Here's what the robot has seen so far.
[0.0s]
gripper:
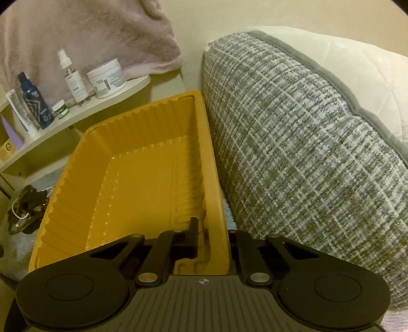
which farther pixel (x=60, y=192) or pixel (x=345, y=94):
Pixel (x=60, y=192)
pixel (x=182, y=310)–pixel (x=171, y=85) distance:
38.9 centimeters
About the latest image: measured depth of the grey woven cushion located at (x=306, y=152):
11.2 centimeters
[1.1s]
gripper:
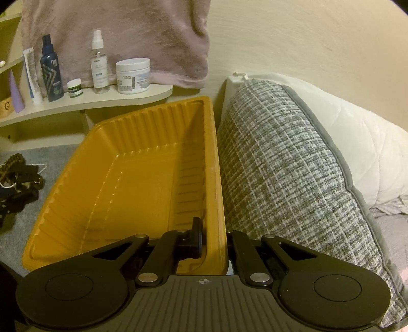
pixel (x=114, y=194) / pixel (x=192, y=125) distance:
13.8 centimeters
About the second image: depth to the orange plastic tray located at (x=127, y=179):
23.7 centimeters
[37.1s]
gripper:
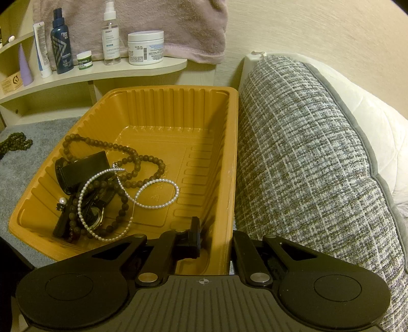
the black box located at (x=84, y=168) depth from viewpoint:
16.8 centimeters
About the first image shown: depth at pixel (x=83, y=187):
20.8 centimeters
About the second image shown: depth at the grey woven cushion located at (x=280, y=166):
18.1 centimeters
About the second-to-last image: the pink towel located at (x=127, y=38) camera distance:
25.6 centimeters
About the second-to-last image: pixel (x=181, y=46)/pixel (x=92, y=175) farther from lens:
Pixel (x=181, y=46)
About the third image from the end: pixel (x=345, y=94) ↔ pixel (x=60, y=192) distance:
29.1 centimeters
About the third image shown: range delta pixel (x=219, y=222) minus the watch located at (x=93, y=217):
-5.9 centimeters
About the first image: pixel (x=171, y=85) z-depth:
35.5 centimeters
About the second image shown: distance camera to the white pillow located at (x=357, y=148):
29.0 centimeters
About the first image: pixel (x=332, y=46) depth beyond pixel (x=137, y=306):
16.7 centimeters
